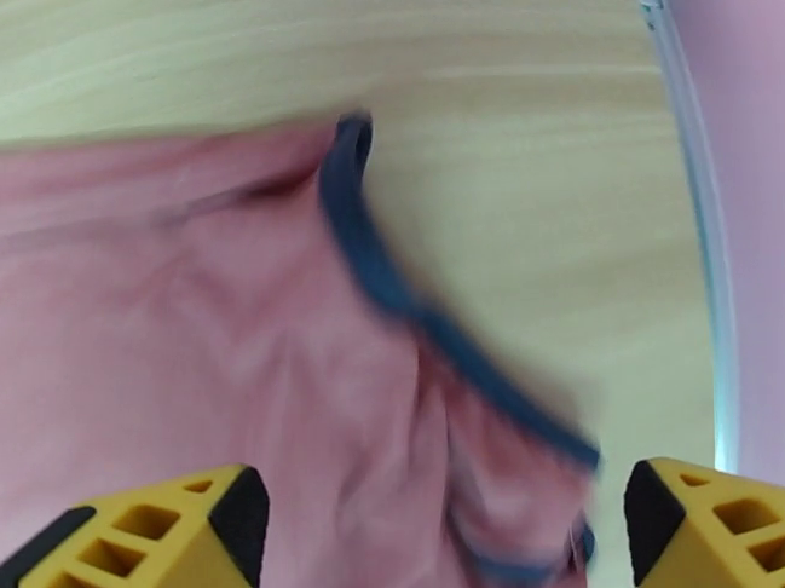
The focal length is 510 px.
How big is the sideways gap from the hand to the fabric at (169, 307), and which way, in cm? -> Left: 13.4cm
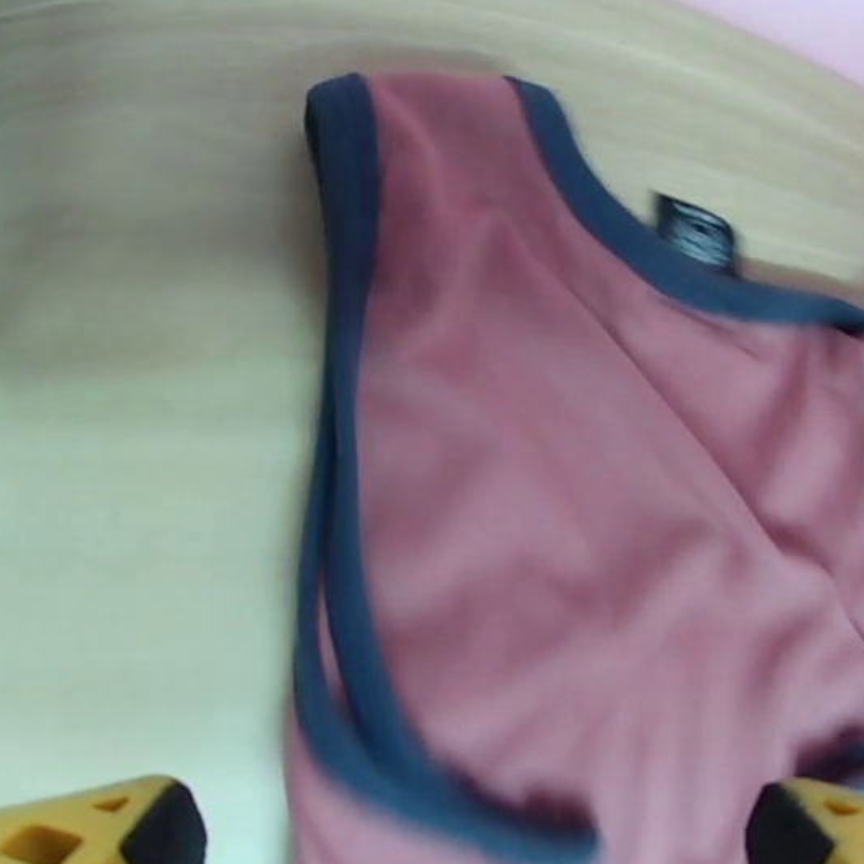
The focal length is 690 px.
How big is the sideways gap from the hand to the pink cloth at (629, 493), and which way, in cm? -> Right: 5.2cm
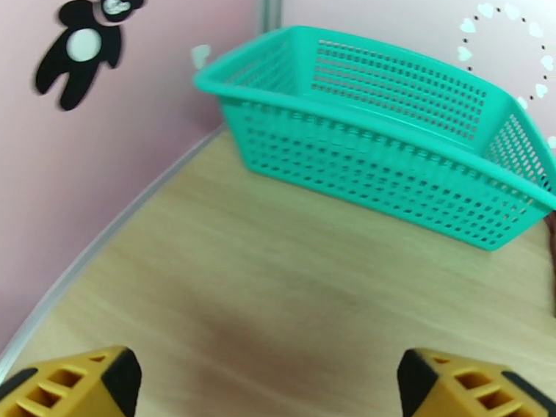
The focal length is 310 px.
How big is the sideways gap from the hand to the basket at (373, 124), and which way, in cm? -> Right: 6.8cm
